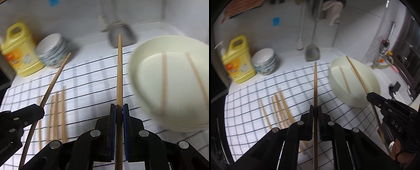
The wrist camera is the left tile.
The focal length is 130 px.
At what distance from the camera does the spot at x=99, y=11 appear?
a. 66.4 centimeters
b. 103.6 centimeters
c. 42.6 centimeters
c. 42.6 centimeters
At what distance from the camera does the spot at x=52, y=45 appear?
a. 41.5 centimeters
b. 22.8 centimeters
a. 41.5 centimeters
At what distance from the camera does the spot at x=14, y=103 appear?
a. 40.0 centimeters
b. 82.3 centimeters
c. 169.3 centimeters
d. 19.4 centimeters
a. 40.0 centimeters
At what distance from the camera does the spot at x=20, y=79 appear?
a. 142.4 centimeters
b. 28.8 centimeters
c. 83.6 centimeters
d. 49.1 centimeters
d. 49.1 centimeters
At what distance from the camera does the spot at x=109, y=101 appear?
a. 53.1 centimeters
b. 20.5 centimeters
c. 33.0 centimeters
c. 33.0 centimeters
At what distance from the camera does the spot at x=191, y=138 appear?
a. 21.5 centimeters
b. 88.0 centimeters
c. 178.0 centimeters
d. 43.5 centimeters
a. 21.5 centimeters
